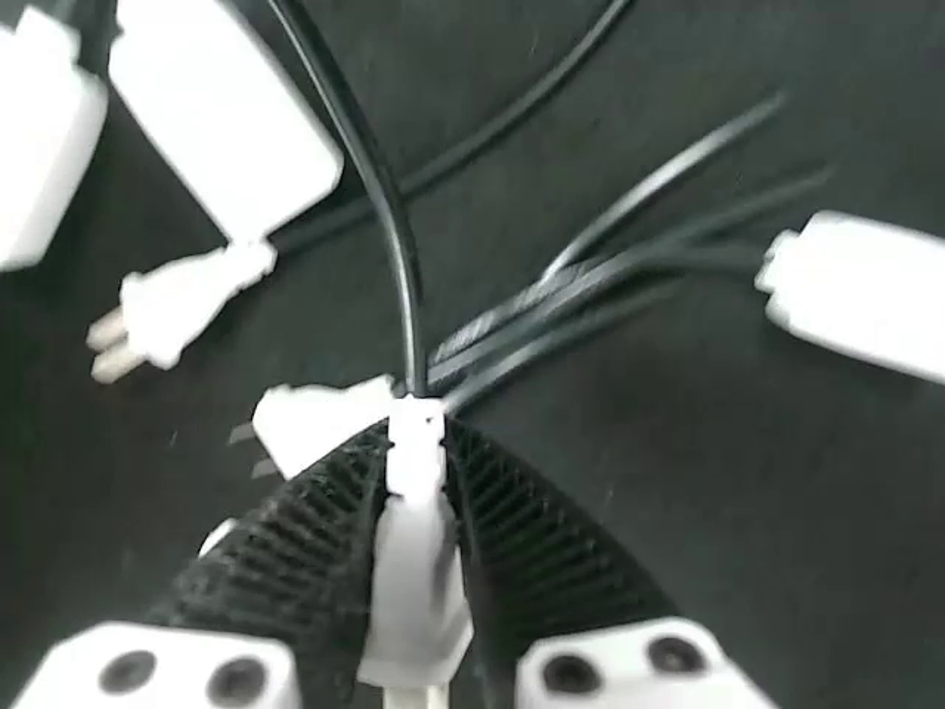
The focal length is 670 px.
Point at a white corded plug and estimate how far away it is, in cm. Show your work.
Pixel: (854, 287)
Edge pixels: (843, 353), (880, 224)
Span in the image = √((880 - 843)² + (353 - 224)²) = 134 px
Actual span ≈ 3.3 cm
Depth = focal length × actual span / span in the image = 670 × 3.3 / 134 = 16.5 cm
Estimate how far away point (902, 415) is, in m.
0.20
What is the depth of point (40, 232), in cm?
16.3
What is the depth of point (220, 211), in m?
0.15
